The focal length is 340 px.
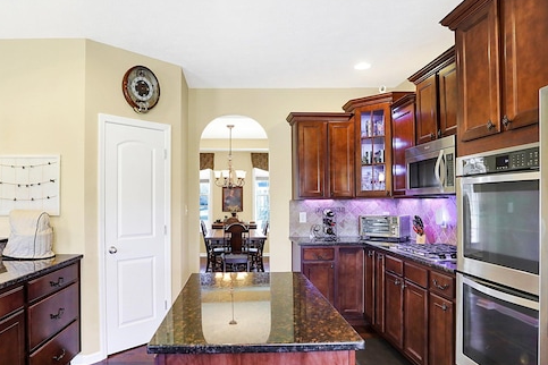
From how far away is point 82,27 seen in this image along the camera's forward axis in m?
2.73

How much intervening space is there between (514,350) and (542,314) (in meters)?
0.42

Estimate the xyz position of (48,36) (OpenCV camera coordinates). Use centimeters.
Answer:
(-196, -126, 283)

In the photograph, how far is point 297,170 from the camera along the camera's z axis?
4063 millimetres

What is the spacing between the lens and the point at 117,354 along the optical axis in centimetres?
290

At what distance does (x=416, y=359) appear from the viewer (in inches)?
104

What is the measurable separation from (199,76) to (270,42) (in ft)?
3.63

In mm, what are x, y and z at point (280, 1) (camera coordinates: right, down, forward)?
(36, -1303, 2552)

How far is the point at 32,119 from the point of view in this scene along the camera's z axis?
9.12 ft

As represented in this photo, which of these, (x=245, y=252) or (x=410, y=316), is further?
(x=245, y=252)

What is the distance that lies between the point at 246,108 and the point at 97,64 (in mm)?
1866

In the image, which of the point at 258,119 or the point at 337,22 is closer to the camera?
the point at 337,22

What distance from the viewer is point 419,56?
364 cm

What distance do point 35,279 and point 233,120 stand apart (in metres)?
4.91

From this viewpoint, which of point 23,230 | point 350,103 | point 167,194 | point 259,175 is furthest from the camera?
point 259,175

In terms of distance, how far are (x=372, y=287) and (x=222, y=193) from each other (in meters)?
6.04

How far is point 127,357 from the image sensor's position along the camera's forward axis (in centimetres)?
286

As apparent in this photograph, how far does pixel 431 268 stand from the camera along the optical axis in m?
2.48

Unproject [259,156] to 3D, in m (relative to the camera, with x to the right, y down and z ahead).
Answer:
(-0.42, -0.66, 9.03)

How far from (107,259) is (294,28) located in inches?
102

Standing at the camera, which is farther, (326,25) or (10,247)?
(326,25)

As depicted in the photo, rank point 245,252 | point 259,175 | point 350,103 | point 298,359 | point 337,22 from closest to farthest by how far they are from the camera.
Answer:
point 298,359, point 337,22, point 350,103, point 245,252, point 259,175

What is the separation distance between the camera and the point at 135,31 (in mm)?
2847
